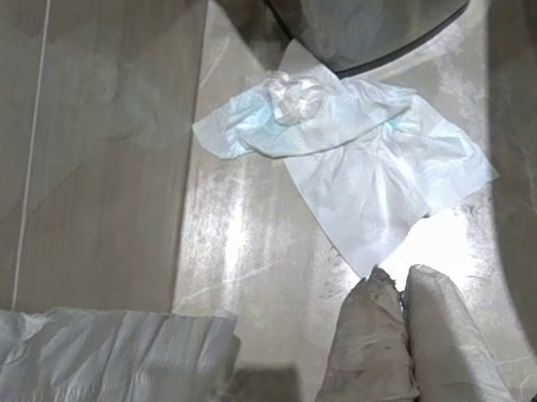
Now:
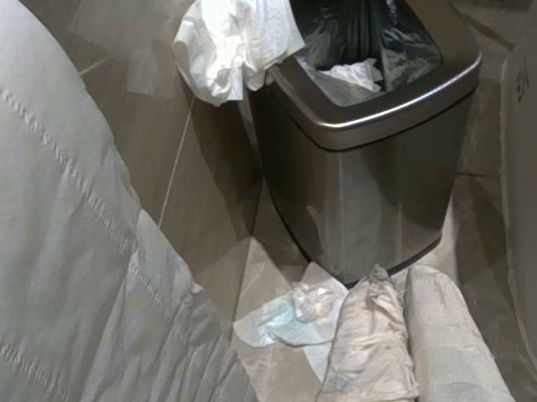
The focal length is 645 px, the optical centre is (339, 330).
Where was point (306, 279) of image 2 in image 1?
[285, 65]
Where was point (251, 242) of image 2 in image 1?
[209, 6]
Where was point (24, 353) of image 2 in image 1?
out of view
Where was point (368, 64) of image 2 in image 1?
out of view
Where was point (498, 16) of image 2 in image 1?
out of view
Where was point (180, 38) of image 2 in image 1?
out of view
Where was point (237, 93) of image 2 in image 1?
out of view
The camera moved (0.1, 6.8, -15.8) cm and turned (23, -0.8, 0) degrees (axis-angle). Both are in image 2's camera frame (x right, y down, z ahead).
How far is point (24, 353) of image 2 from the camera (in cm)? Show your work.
Same point in image 1: out of view, so can't triangulate
Depth by eye ~ 16.8 cm
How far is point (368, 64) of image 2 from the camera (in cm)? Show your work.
Same point in image 1: out of view, so can't triangulate
Depth by eye ~ 71.1 cm
